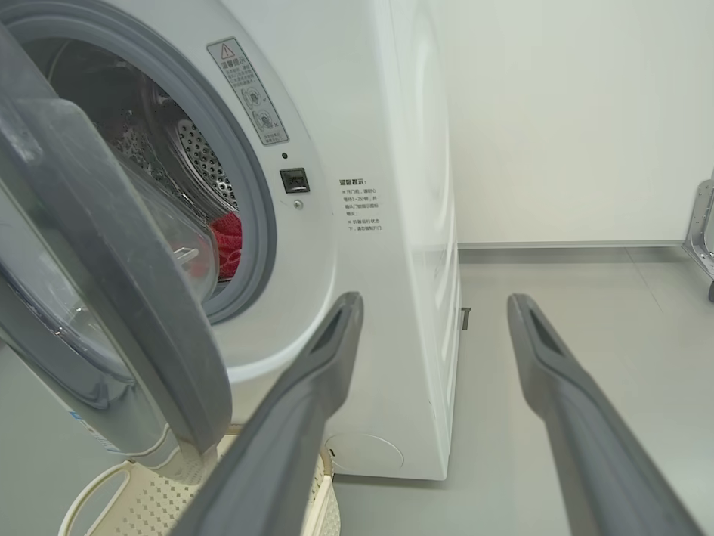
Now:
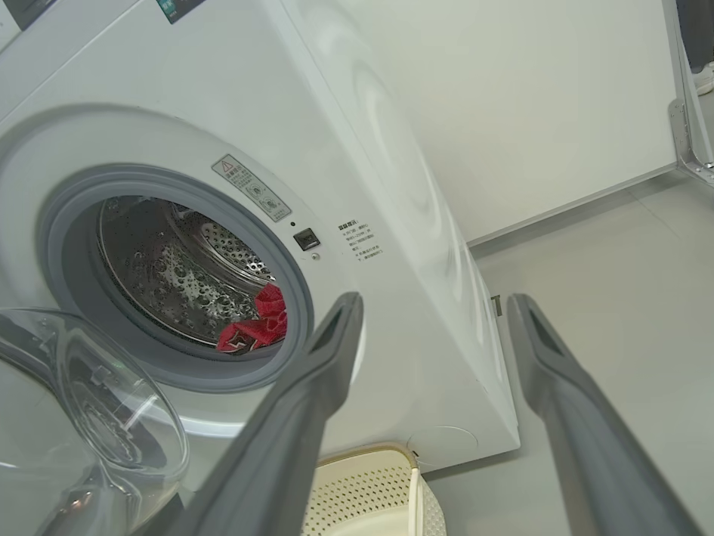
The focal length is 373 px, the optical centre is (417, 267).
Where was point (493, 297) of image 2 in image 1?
[464, 308]
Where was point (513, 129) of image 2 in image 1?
[544, 147]
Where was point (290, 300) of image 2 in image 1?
[250, 242]
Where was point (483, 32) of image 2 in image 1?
[555, 34]
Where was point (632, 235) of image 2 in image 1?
[617, 295]
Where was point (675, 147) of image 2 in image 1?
[689, 225]
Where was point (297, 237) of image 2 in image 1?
[284, 173]
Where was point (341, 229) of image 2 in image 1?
[342, 184]
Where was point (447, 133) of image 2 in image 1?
[478, 125]
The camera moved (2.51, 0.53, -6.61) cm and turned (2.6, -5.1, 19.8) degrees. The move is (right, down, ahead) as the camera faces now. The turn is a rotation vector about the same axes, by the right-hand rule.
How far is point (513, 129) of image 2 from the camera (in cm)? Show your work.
In image 1: (544, 147)
Lens distortion: small
Corrected for the turn = (544, 147) rotated by (-2.6, 5.1, -19.8) degrees = (533, 120)
Shift in x = 533 − 513 = 20 px
Pixels from centre = 533 − 417 = 116 px
Depth = (focal length × move right − pixels from centre × move ahead) / shift = (373 × 2.51 − 116 × (-6.61)) / 20 = (936.23 − (-766.76)) / 20 = 1702.99 / 20 = 85.1 cm
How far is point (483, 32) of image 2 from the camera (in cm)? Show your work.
In image 1: (555, 34)
Lens distortion: small
Corrected for the turn = (555, 34) rotated by (-2.6, 5.1, -19.8) degrees = (503, 13)
Shift in x = 503 − 483 = 20 px
Pixels from centre = 503 − 417 = 86 px
Depth = (focal length × move right − pixels from centre × move ahead) / shift = (373 × 2.51 − 86 × (-6.61)) / 20 = (936.23 − (-568.46)) / 20 = 1504.69 / 20 = 75.2 cm
